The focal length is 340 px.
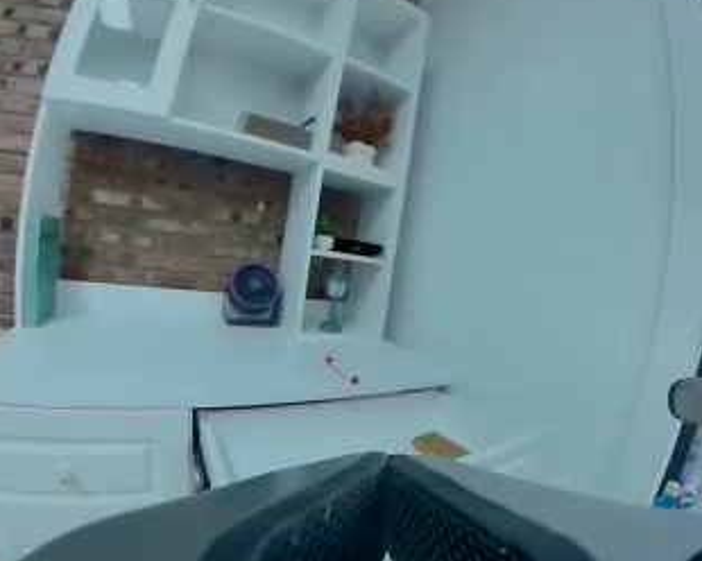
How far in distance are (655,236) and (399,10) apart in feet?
3.543

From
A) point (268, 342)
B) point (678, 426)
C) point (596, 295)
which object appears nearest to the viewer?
point (678, 426)

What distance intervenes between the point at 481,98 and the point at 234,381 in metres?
1.108

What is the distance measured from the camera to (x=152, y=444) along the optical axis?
47.4cm

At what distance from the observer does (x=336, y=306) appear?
107.0 centimetres

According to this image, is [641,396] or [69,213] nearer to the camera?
[641,396]

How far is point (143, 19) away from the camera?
0.646 m

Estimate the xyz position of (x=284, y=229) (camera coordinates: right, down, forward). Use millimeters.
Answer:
(-243, -185, 1233)

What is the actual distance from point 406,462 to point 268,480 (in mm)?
41

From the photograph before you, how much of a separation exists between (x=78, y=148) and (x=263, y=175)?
1.972ft

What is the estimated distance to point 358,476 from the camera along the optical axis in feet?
0.292

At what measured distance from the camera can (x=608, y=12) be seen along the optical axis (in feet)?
2.106

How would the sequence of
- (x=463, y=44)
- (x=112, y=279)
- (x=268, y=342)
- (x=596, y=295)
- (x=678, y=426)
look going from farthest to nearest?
(x=463, y=44) → (x=112, y=279) → (x=268, y=342) → (x=596, y=295) → (x=678, y=426)

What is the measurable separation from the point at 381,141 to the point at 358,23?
494 millimetres

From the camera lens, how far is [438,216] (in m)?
1.141

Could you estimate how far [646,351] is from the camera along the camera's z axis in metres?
0.569

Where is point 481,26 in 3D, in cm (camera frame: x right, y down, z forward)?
(45.7, -94.3, 103.2)

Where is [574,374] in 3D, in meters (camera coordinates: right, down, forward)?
(0.531, 0.227, 0.703)

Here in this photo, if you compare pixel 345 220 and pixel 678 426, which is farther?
pixel 345 220

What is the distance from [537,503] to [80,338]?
34.03 inches

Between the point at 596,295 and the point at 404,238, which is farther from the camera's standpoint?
the point at 404,238

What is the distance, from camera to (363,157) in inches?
41.81

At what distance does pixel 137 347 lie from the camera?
26.29 inches
